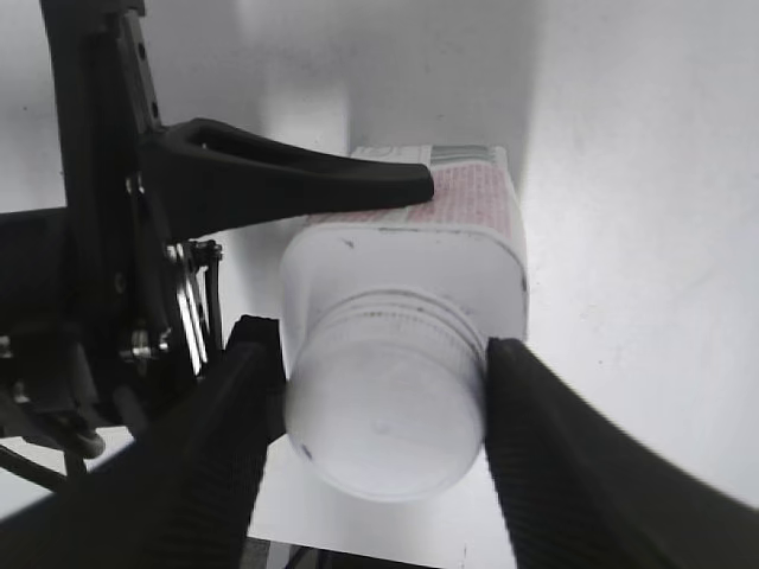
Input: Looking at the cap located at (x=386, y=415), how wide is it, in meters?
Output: 0.033
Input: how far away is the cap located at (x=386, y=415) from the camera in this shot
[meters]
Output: 0.095
